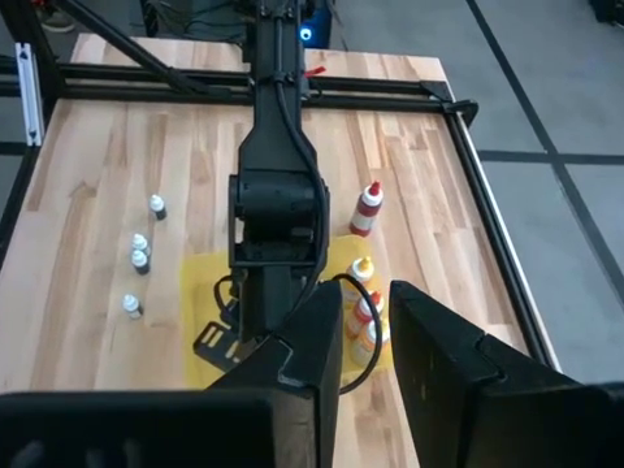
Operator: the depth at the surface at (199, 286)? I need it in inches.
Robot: 23.6 in
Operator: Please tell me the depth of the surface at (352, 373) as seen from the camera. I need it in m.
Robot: 0.556 m
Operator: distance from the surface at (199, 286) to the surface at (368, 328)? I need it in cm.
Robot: 24.7 cm
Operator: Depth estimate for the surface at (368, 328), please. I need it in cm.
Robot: 49.8 cm
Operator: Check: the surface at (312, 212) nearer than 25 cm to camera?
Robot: nope
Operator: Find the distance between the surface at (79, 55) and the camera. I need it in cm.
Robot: 80.5 cm
